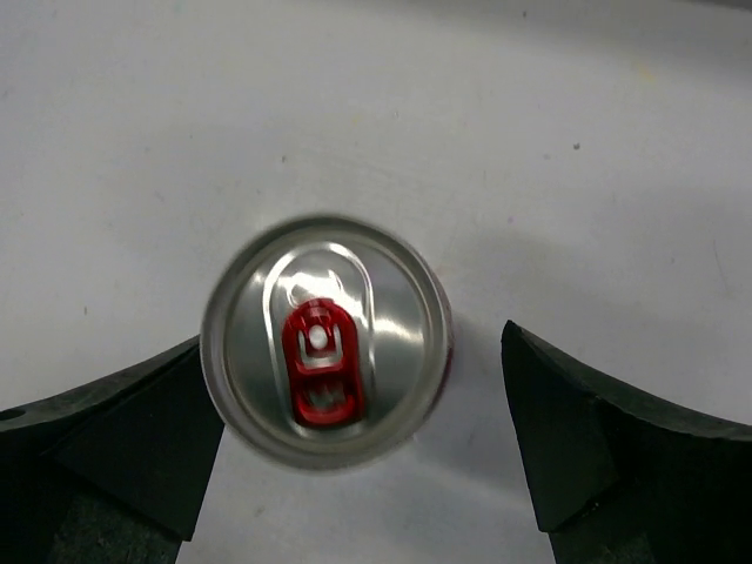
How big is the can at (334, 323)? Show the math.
Physical span: about 4.9 cm
Edges: (268, 457), (382, 230)
Span in pixels = sqrt((382 - 268)^2 + (457 - 230)^2) = 254 px
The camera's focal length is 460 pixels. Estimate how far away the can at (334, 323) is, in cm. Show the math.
Distance from the camera = focal length * physical span / span in pixels = 460 * 4.9 / 254 = 8.9 cm
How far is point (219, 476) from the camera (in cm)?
22.6
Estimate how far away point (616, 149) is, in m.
0.21
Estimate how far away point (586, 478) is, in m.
0.09
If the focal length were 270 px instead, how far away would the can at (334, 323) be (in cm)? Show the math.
Distance from the camera = focal length * physical span / span in pixels = 270 * 4.9 / 254 = 5.2 cm
